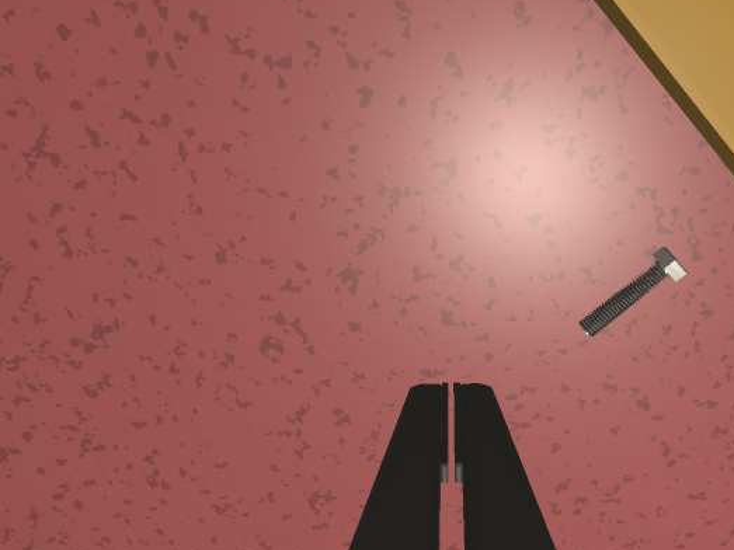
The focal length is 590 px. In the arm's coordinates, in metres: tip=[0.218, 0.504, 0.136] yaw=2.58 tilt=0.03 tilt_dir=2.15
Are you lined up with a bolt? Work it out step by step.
Bolt: at (633, 292)
Where the gripper would land: (443, 222)
Offset right in the image: about 0.069 m
Offset up in the image: about -0.025 m
Image right, in the arm's axes = (cos(yaw), sin(yaw)) = (cos(2.58), sin(2.58)) = (-0.846, 0.533)
Image up, in the arm's axes = (-sin(yaw), cos(yaw)) = (-0.533, -0.846)
Move = offset right * image right + offset up * image up = 0.069 * (-0.846, 0.533) + (-0.025) * (-0.533, -0.846) = (-0.045, 0.058) m
New position = tip + move = (0.218, 0.504) + (-0.045, 0.058) = (0.173, 0.562) m
Length of the move = sqrt((-0.045)^2 + 0.058^2) = 0.073 m
Lined up (within 0.02 m)? 0.073 >= 0.02, so no
